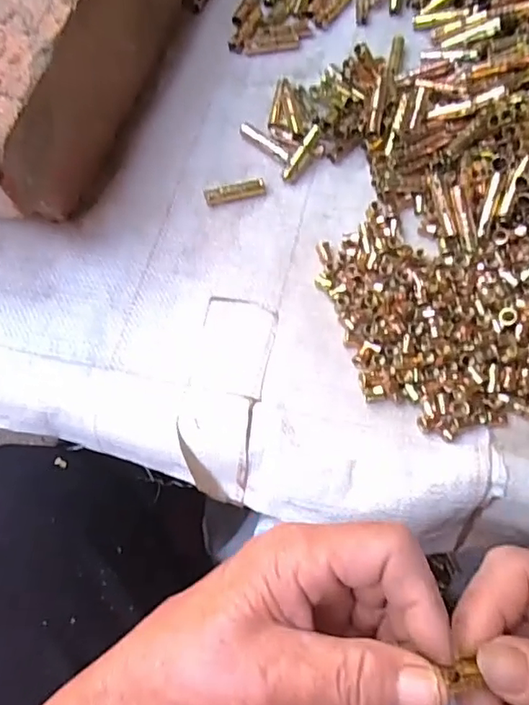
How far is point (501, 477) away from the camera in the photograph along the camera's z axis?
29.0 cm

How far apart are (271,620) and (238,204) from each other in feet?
0.839

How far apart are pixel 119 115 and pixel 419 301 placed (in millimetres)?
233

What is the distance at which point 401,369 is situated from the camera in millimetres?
310

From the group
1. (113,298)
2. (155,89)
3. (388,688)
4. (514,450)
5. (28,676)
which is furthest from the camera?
(155,89)

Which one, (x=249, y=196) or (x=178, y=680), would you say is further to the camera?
(x=249, y=196)

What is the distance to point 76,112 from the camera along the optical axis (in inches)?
12.12

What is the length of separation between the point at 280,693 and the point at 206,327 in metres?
0.200

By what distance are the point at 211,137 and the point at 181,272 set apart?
108 millimetres

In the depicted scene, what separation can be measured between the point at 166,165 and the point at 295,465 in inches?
8.56

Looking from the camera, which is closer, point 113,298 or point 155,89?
point 113,298

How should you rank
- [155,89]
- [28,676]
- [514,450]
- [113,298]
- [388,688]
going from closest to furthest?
[388,688] → [28,676] → [514,450] → [113,298] → [155,89]

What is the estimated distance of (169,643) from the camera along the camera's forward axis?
19.7cm

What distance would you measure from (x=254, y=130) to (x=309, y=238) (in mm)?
85

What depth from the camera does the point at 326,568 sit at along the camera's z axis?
191mm

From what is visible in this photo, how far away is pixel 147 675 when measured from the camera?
19.6 centimetres

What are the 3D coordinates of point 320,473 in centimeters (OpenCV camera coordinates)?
(3.0, 6.5, 29.4)

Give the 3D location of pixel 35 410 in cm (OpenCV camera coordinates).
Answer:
(-13.1, 3.3, 31.3)

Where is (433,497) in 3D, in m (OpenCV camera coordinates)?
(0.089, 0.076, 0.288)

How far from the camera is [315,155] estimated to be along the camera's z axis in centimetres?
37.0

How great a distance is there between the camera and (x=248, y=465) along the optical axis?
0.302m

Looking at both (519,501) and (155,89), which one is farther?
(155,89)

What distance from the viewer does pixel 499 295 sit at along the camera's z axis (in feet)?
1.060
